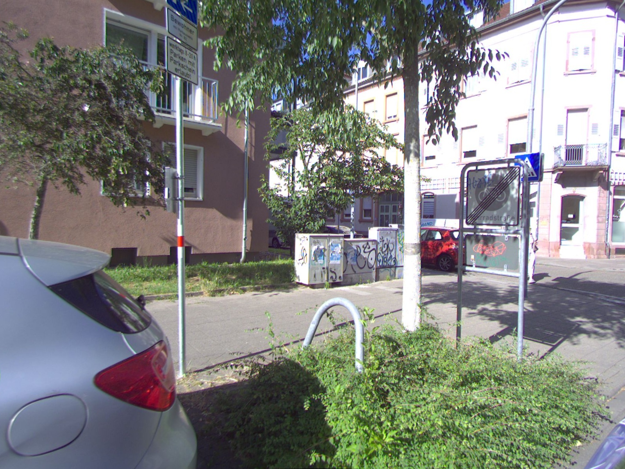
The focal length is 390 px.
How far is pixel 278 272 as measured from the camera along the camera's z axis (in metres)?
9.14

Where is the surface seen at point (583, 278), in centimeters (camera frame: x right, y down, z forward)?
(804, 127, 1136)

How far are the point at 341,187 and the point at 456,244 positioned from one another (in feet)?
17.2

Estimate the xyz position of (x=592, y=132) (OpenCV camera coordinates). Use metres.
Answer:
(13.47, -4.70, 18.29)

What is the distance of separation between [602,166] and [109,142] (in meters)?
20.3

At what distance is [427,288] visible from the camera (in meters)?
8.59

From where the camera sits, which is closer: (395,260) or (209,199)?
(395,260)

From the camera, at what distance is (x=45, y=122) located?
227 inches

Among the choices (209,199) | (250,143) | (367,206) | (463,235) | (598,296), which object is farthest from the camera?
(367,206)

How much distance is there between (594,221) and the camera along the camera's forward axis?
18.4m

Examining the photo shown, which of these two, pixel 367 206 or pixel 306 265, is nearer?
pixel 306 265

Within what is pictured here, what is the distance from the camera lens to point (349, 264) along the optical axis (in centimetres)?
897

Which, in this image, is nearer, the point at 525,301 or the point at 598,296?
the point at 525,301

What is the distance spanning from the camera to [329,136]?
4361 mm

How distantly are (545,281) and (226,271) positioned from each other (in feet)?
29.1

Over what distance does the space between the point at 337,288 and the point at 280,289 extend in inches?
48.2

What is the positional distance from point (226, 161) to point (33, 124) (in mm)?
4918

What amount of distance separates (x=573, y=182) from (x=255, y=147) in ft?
52.9

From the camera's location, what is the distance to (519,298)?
7.90 metres

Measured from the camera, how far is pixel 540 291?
29.4ft

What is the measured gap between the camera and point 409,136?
3485mm

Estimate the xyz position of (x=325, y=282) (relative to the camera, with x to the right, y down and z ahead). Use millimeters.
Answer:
(276, 993, 8397)

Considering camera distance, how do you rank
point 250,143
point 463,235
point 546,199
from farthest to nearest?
point 546,199, point 250,143, point 463,235
